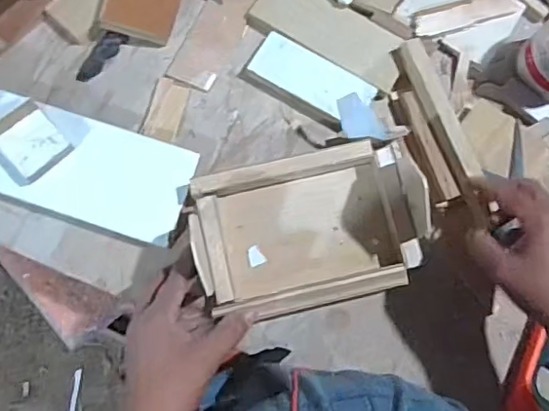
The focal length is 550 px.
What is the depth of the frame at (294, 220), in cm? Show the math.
Opposite edges: (192, 259), (429, 203)
Real span ≈ 22.9 cm
Span in the image = √((429 - 192)² + (259 - 203)²) = 244 px
Distance = focal length · real span / span in the image = 550 · 22.9 / 244 = 51.6 cm
